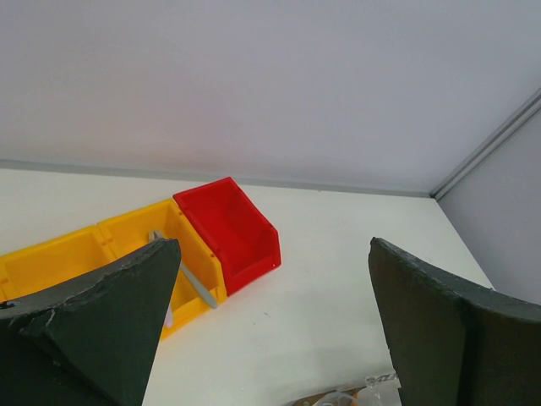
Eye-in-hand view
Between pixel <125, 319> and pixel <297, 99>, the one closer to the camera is pixel <125, 319>.
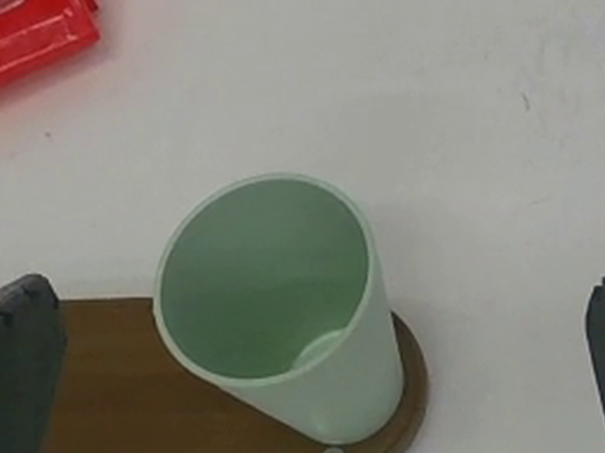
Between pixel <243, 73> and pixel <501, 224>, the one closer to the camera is pixel <501, 224>.
